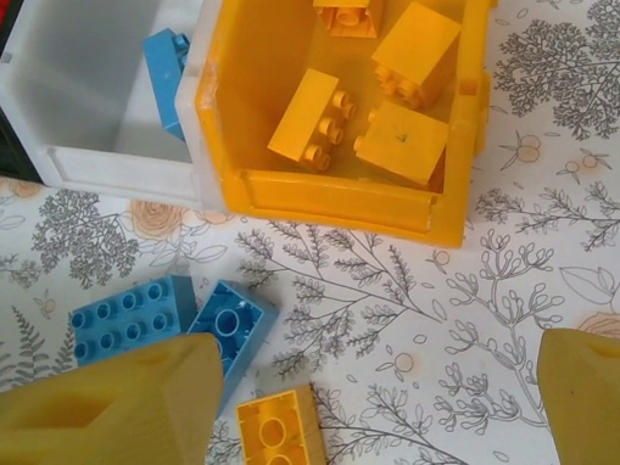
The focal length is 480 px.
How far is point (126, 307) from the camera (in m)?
0.252
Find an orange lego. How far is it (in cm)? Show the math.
Location: (279, 425)
Edges: (242, 438), (318, 424)
Size in the image = sqrt((318 - 242)^2 + (438 - 424)^2) = 77 px
Actual size: about 3.6 cm
Depth = focal length * actual size / size in the image = 480 * 3.6 / 77 = 22.4 cm
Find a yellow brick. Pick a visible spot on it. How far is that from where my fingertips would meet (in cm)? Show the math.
Where the fingertips would meet: pixel (379, 353), depth: about 9.3 cm
Yellow brick: pixel (414, 57), depth: about 23.9 cm
Forward = object depth - fingertip depth = 23.9 - 9.3 = 14.6 cm
Right of the fingertips: about 1.9 cm
Down from the fingertips: about -9.3 cm
Distance = sqrt(forward^2 + right^2 + down^2) = sqrt(14.6^2 + 1.9^2 + (-9.3)^2) = 17.4 cm
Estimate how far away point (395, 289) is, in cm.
24.5
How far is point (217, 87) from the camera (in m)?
0.207
